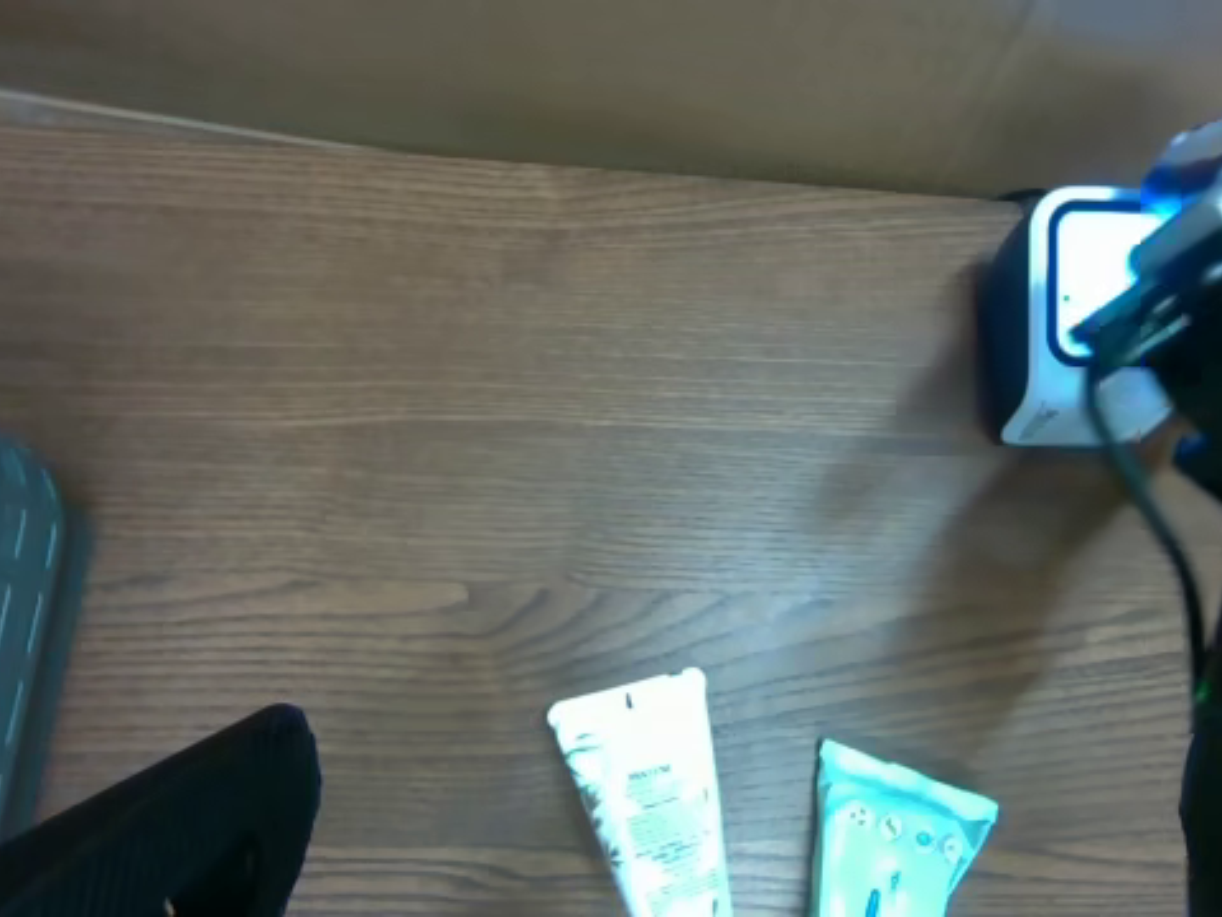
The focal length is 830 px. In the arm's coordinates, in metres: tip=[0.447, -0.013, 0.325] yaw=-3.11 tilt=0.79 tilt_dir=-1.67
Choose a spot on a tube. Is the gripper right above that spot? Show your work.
Tube: at (635, 729)
Where the gripper would land: (647, 743)
Offset right in the image ≈ -0.006 m
Offset up in the image ≈ 0.006 m
Image right, in the arm's axes = (cos(yaw), sin(yaw)) = (cos(-3.11), sin(-3.11)) = (-1.000, -0.032)
Image up, in the arm's axes = (-sin(yaw), cos(yaw)) = (0.032, -1.000)
Move = offset right × image right + offset up × image up = -0.006 × (-1.000, -0.032) + 0.006 × (0.032, -1.000) = (0.006, -0.006) m
New position = tip + move = (0.447, -0.013) + (0.006, -0.006) = (0.453, -0.019) m
Length of the move = √(0.006² + (-0.006)²) = 0.008 m
Lined up (within 0.02 m)? 0.008 < 0.02, so yes
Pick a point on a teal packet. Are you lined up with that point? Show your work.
Teal packet: at (905, 826)
Where the gripper would land: (647, 743)
Offset right in the image ≈ 0.122 m
Offset up in the image ≈ -0.037 m
Image right, in the arm's axes = (cos(yaw), sin(yaw)) = (cos(-3.11), sin(-3.11)) = (-1.000, -0.032)
Image up, in the arm's axes = (-sin(yaw), cos(yaw)) = (0.032, -1.000)
Move = offset right × image right + offset up × image up = 0.122 × (-1.000, -0.032) + (-0.037) × (0.032, -1.000) = (-0.123, 0.033) m
New position = tip + move = (0.447, -0.013) + (-0.123, 0.033) = (0.324, 0.020) m
Length of the move = √((-0.123)² + 0.033²) = 0.127 m
Lined up (within 0.02 m)? 0.127 ≥ 0.02, so no
